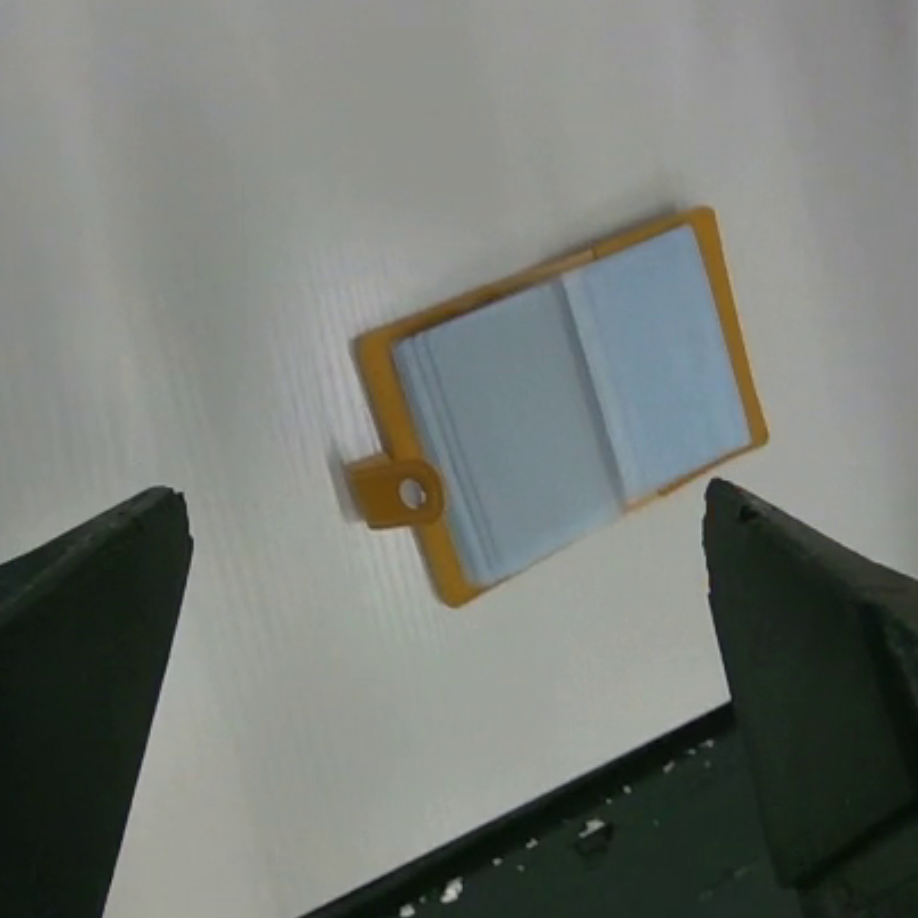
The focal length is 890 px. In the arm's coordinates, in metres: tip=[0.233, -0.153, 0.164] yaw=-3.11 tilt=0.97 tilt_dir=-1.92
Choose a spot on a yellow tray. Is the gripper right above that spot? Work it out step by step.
Yellow tray: at (395, 484)
Where the gripper would land: (225, 455)
Error right in the picture: about 0.050 m
Error up in the picture: about -0.010 m
Picture right, in the arm's axes = (cos(yaw), sin(yaw)) = (cos(-3.11), sin(-3.11)) = (-1.000, -0.032)
Picture up, in the arm's axes = (-sin(yaw), cos(yaw)) = (0.032, -1.000)
Move = error right * picture right + error up * picture up = 0.050 * (-1.000, -0.032) + (-0.010) * (0.032, -1.000) = (-0.050, 0.008) m
Goal = tip + move = (0.233, -0.153) + (-0.050, 0.008) = (0.183, -0.145) m
Length of the move = sqrt((-0.050)^2 + 0.008^2) = 0.051 m
Lined up (within 0.02 m)? 0.051 >= 0.02, so no
